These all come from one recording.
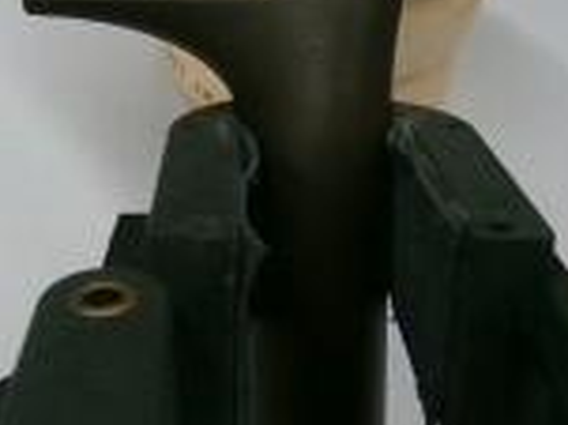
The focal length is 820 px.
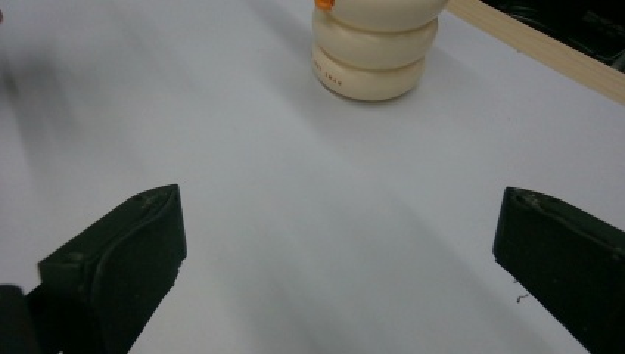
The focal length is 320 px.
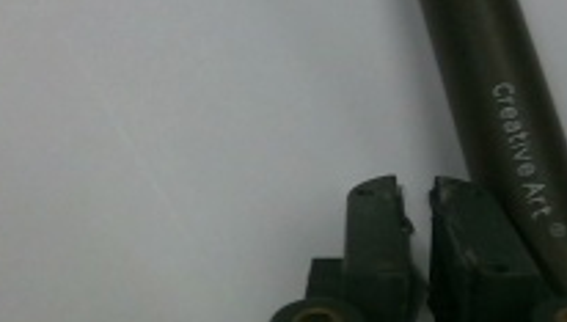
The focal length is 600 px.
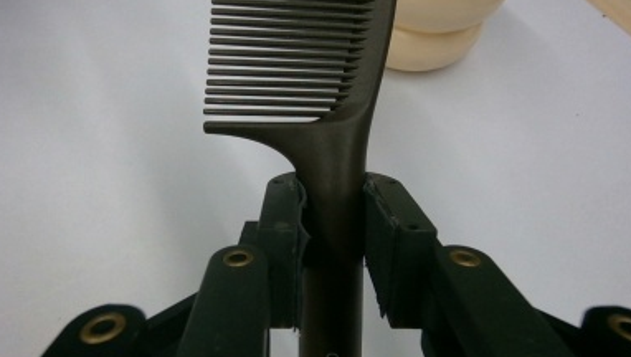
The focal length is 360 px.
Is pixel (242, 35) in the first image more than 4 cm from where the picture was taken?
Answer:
yes
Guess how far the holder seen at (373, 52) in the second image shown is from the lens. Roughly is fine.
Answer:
The camera sees the holder seen at (373, 52) in the second image shown at a depth of 24 cm.
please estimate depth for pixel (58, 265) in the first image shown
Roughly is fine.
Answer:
Measured from the camera, pixel (58, 265) in the first image shown is 23 cm away.
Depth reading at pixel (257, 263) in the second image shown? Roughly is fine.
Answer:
As far as I can tell, pixel (257, 263) in the second image shown is 20 cm from the camera.
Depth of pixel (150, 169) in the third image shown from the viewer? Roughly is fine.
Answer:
The z-distance from the camera to pixel (150, 169) in the third image shown is 13 cm.
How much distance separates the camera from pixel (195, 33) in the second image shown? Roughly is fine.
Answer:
The distance between the lens and pixel (195, 33) in the second image shown is 34 cm.
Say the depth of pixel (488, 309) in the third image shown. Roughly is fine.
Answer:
The estimated depth of pixel (488, 309) in the third image shown from the camera is 7 cm.
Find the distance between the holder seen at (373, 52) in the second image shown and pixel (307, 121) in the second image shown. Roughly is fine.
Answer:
The vector from the holder seen at (373, 52) in the second image shown to pixel (307, 121) in the second image shown has a length of 7 cm.
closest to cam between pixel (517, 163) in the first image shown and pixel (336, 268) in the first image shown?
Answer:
Comparing how far pixel (517, 163) in the first image shown and pixel (336, 268) in the first image shown are from the camera, the nearer is pixel (336, 268) in the first image shown.
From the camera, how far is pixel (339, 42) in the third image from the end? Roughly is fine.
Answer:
From where the picture was taken, pixel (339, 42) in the third image from the end is about 24 cm away.
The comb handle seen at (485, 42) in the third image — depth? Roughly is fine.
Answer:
The camera is separated from the comb handle seen at (485, 42) in the third image by 11 cm.
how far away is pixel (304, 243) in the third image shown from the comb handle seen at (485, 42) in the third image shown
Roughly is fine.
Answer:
The distance from the comb handle seen at (485, 42) in the third image shown to pixel (304, 243) in the third image shown is 5 cm.
